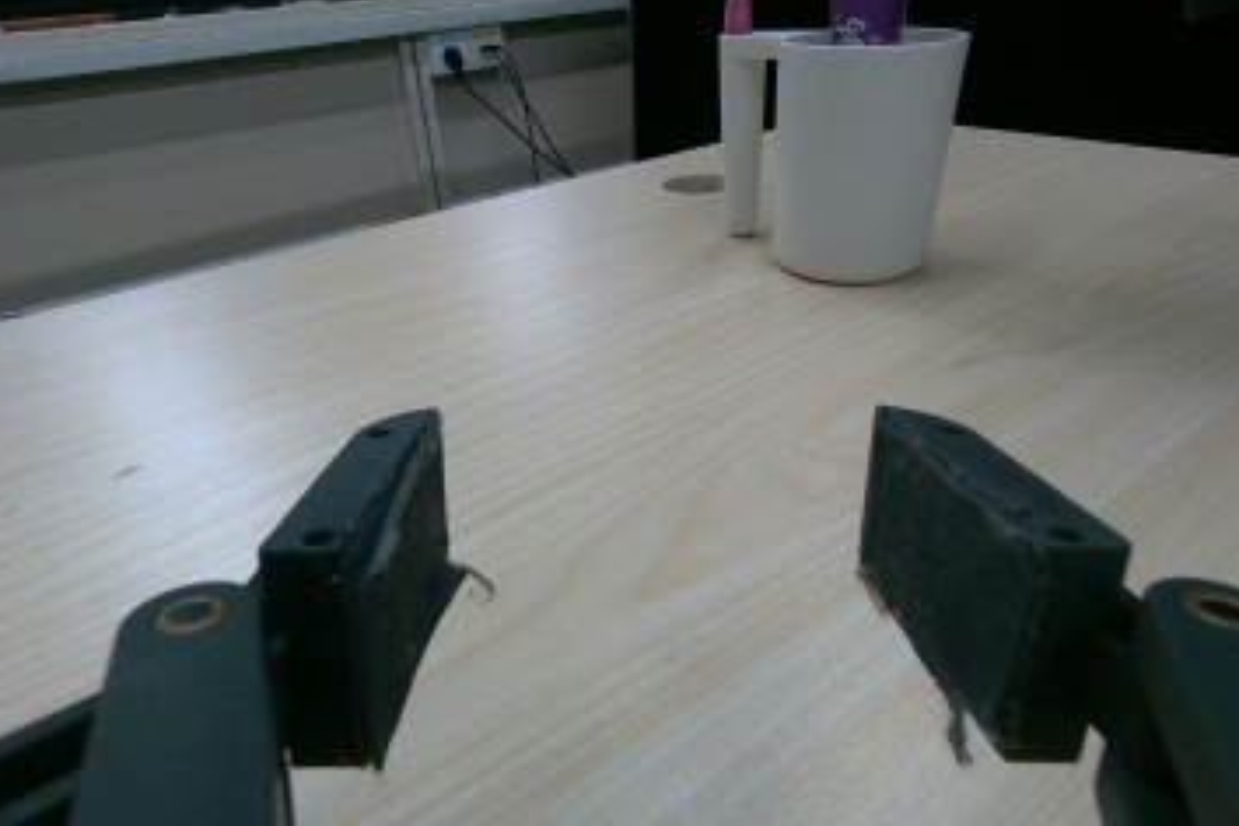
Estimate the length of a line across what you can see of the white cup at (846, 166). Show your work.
Real size ≈ 9.5 cm
Edge pixels: (843, 48), (849, 283)
Size in the image = sqrt((849 - 843)^2 + (283 - 48)^2) = 235 px
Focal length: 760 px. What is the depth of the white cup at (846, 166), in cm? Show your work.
Depth = focal length * real size / size in the image = 760 * 9.5 / 235 = 30.7 cm
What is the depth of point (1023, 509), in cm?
7.3
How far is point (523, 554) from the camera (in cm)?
19.7
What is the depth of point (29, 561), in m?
0.21
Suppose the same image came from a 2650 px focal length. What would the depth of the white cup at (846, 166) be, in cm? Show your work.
Depth = focal length * real size / size in the image = 2650 * 9.5 / 235 = 107.1 cm
